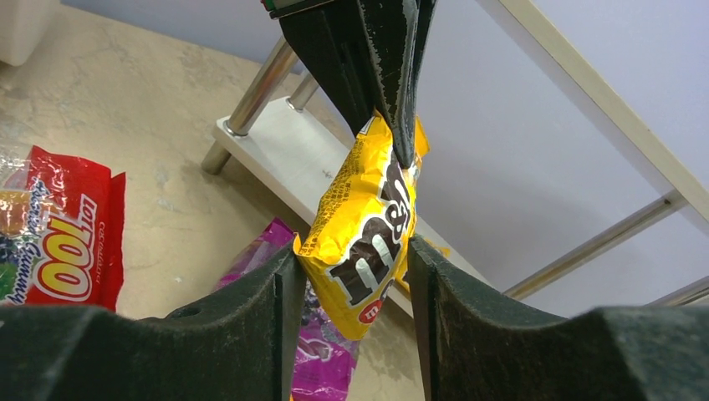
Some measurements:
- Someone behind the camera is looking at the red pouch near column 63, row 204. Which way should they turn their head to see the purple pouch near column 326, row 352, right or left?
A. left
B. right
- B
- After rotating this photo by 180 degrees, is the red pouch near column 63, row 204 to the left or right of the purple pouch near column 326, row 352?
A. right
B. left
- A
